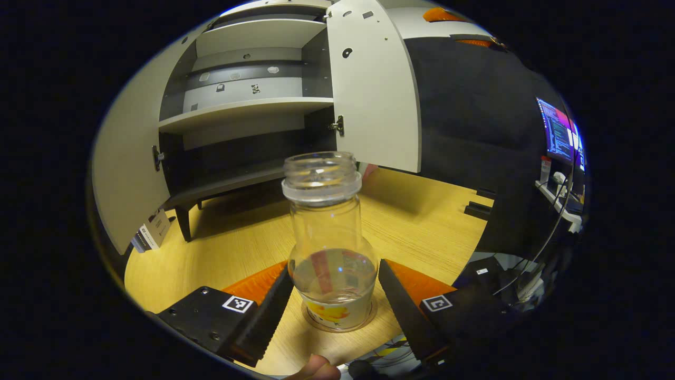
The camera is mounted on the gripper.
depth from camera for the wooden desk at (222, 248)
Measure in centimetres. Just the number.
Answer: 28
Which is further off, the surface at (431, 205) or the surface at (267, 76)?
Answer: surface at (267, 76)
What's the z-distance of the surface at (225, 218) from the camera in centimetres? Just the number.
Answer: 40
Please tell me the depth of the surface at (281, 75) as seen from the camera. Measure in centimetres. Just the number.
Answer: 50
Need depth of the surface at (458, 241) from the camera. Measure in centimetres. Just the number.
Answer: 25
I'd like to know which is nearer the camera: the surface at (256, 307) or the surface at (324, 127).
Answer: surface at (256, 307)
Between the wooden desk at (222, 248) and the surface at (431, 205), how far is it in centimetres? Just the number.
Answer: 52
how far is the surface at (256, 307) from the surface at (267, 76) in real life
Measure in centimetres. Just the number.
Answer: 76
